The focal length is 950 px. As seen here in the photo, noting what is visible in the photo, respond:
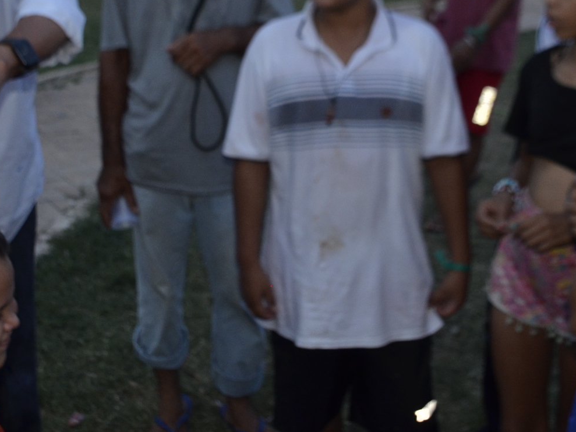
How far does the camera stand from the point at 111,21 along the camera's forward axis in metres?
3.57

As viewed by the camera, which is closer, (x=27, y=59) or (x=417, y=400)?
(x=27, y=59)

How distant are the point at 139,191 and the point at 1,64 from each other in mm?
1494

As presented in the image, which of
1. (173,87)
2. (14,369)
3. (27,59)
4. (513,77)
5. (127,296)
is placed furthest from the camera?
(513,77)

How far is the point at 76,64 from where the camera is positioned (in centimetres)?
1033

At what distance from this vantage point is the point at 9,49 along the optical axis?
223 cm

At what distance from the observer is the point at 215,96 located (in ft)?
11.5

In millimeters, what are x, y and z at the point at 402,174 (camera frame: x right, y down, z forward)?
(343, -127, 2873)

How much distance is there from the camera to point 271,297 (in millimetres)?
3018

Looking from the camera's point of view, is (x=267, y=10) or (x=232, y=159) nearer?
(x=232, y=159)

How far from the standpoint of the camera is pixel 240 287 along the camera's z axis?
3.28 metres

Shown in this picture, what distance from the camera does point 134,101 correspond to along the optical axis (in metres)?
3.59

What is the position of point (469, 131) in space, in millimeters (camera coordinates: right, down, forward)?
(1109, -518, 5826)

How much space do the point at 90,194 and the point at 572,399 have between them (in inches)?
154

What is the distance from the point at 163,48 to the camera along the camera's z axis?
3.52 metres

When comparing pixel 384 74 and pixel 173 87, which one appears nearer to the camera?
pixel 384 74

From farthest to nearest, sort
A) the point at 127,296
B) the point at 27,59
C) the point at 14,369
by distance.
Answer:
the point at 127,296
the point at 14,369
the point at 27,59

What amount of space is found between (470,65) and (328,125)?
2647 millimetres

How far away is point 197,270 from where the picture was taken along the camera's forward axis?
531cm

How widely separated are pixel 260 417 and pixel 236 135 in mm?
1386

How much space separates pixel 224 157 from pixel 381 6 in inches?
30.2

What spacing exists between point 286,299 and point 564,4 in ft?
4.04

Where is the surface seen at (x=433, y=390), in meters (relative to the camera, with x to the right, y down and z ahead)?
(0.57, 0.69, 3.84)
